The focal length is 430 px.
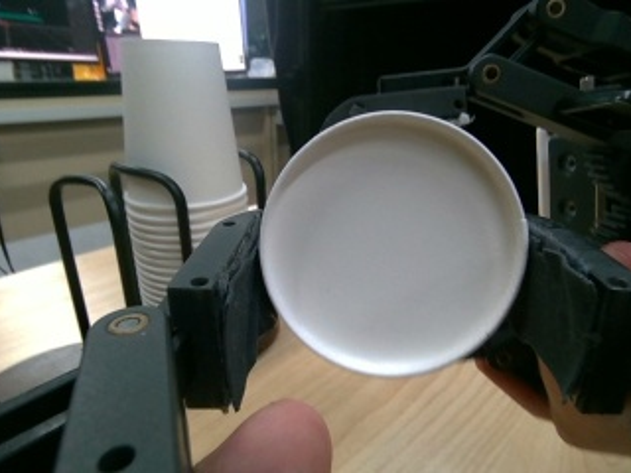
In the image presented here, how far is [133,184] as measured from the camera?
0.254 meters

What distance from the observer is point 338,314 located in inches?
3.52

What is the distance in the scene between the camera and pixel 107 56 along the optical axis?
5.648 ft

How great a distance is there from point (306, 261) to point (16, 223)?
5.059 ft

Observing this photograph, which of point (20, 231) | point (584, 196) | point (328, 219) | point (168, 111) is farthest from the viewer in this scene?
point (20, 231)

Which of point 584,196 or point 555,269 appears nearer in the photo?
point 555,269

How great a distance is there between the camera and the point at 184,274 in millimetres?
78

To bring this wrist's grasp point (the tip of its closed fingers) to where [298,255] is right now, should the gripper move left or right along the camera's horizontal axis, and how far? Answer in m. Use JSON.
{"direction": "left", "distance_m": 0.021}

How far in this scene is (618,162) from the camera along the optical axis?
120mm

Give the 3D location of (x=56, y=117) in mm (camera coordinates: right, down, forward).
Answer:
(-781, -361, 1340)

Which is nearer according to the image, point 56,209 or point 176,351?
point 176,351

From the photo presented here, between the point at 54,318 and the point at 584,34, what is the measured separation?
1.263 ft

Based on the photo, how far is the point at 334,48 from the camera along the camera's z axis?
1354 mm

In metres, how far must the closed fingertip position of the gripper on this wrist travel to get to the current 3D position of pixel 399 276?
0.023

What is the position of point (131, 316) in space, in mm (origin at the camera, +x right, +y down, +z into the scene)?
(-30, 13, 73)

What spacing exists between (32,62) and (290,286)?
1.854m

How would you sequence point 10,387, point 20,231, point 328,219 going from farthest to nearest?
point 20,231 → point 10,387 → point 328,219

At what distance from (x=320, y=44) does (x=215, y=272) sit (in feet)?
4.739

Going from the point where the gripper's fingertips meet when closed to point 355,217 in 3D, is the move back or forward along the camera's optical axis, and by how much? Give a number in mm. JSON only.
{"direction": "back", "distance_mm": 20}

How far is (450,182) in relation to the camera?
91 millimetres

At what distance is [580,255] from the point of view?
0.076 metres

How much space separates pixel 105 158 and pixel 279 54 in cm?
70.0

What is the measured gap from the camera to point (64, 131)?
1.395m

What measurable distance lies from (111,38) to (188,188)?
5.901ft

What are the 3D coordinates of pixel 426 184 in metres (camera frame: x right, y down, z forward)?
(0.024, -0.011, 0.091)

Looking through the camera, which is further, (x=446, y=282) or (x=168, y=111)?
(x=168, y=111)

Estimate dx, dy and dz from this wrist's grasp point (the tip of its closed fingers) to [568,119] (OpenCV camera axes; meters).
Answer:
(0.058, -0.042, 0.008)
